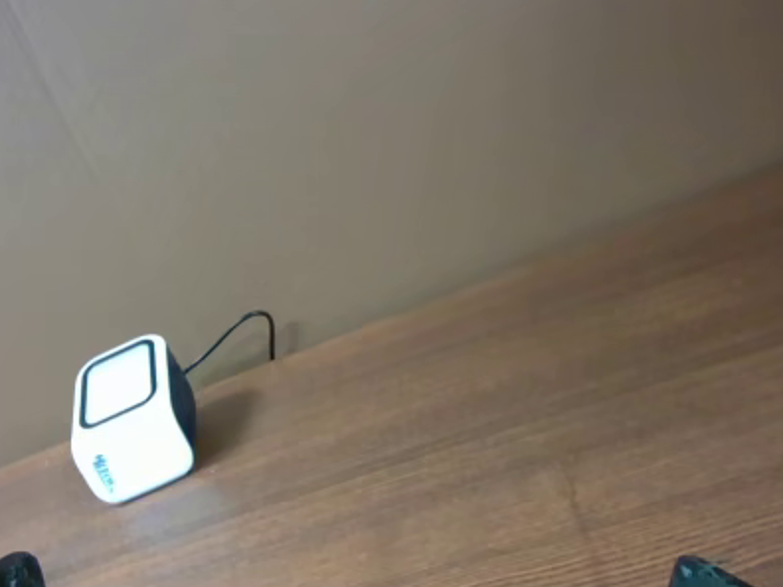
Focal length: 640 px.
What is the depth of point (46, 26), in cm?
53.2
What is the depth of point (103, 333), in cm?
65.2
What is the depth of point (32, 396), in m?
0.68
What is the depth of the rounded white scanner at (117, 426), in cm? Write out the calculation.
True size ≈ 10.3 cm
Endpoints: (71, 450), (190, 391)
Apparent size = √((190 − 71)² + (450 − 391)²) = 133 px
Distance = focal length × true size ÷ apparent size = 640 × 10.3 ÷ 133 = 49.6 cm
